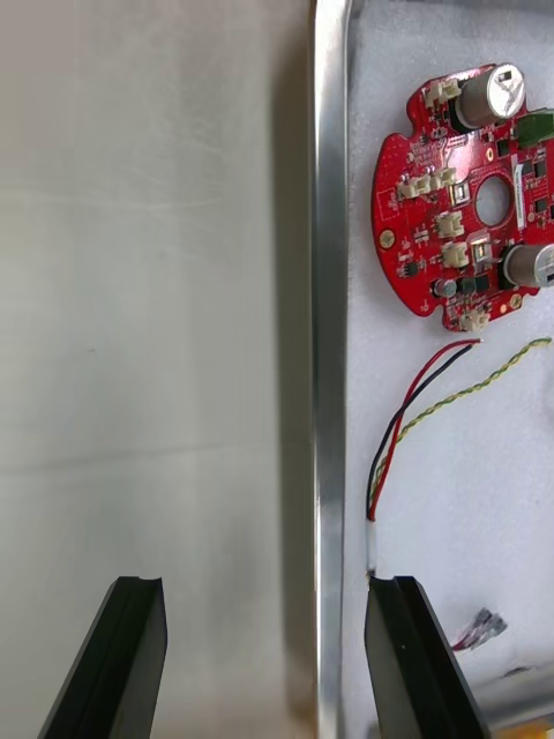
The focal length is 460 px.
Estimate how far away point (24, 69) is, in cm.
13.7
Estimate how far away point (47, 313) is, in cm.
15.5
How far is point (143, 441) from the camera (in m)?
0.178
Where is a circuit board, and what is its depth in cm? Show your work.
Pixel: (469, 219)
Opposite edges: (462, 72), (462, 330)
Size in pixels = 330 − 72 = 258 px
True size ≈ 9.6 cm
Distance = focal length × true size / size in pixels = 460 × 9.6 / 258 = 17.1 cm
